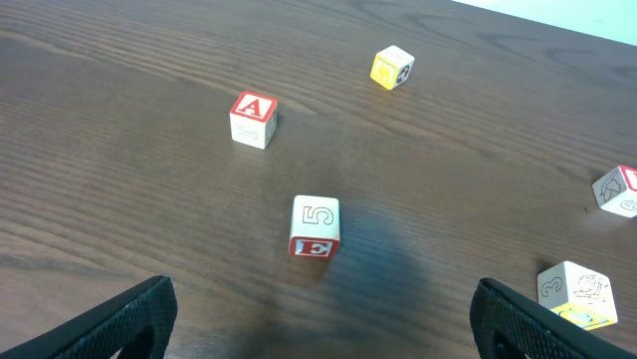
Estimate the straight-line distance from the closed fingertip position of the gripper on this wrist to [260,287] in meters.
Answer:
0.120

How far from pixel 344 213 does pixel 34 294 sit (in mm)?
196

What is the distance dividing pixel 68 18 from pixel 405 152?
37.7 centimetres

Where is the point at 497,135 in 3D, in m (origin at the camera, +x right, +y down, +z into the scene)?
(0.181, -0.046, 0.331)

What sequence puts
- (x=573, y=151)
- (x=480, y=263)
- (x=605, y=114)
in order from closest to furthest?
1. (x=480, y=263)
2. (x=573, y=151)
3. (x=605, y=114)

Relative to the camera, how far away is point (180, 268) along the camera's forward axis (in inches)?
8.02

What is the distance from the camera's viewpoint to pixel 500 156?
31.3cm

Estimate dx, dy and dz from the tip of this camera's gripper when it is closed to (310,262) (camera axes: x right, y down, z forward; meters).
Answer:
(-0.007, 0.022, 0.124)

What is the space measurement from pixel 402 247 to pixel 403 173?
0.235 ft

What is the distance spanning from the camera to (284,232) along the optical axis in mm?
229

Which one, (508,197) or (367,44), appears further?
(367,44)

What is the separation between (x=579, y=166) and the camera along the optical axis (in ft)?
1.055

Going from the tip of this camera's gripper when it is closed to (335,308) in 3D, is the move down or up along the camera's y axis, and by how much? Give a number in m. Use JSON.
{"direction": "down", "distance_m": 0.047}

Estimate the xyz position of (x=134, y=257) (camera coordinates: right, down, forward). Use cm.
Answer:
(-11.8, 4.9, 20.3)

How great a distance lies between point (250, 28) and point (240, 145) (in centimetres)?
18.4

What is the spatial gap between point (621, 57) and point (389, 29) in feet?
1.223

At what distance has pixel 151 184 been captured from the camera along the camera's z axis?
9.27 inches

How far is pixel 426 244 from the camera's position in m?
0.241

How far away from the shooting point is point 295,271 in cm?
21.3

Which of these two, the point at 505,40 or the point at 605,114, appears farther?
the point at 505,40

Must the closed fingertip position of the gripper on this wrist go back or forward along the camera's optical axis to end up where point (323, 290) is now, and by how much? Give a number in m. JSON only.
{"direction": "forward", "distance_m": 0.114}

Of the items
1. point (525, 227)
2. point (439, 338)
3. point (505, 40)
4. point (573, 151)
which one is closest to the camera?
point (439, 338)

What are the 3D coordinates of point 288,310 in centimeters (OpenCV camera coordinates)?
(-2.0, 8.0, 19.8)

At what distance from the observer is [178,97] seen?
0.294 m

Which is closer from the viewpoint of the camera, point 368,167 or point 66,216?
point 66,216

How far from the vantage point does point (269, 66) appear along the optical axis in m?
0.341

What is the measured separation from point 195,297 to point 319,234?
8.4 centimetres
